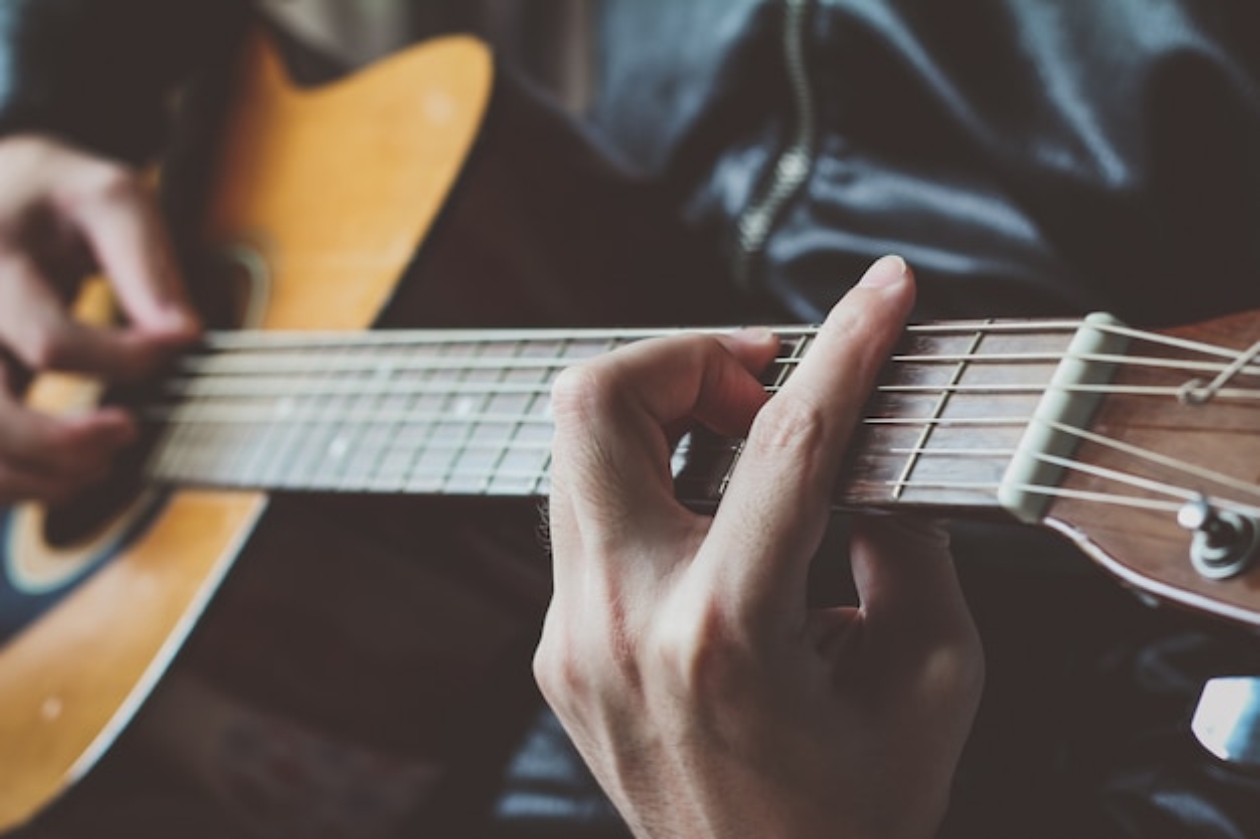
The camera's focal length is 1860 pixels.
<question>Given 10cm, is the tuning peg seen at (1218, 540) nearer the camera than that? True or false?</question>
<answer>false</answer>
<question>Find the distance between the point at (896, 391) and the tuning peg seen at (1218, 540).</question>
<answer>Around 7.6cm, point to point.</answer>
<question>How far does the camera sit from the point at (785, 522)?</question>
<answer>The point at (785, 522) sits about 36.6cm away.</answer>
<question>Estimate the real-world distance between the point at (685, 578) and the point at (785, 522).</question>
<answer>2.5cm or so.</answer>
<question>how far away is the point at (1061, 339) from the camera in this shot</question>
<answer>The point at (1061, 339) sits about 37.3cm away.</answer>
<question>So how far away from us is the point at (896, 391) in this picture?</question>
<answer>Estimated at 38.6cm.</answer>
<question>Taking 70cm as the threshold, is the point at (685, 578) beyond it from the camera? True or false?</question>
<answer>false</answer>
